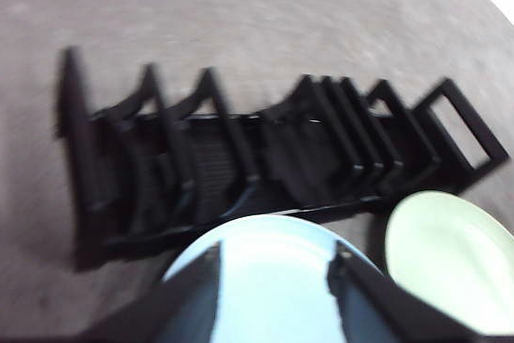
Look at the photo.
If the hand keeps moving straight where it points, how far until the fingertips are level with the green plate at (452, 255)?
252 millimetres.
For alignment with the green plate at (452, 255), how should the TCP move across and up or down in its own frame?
Right by 174 millimetres, down by 157 millimetres.
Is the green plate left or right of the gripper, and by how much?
Right by 174 millimetres.
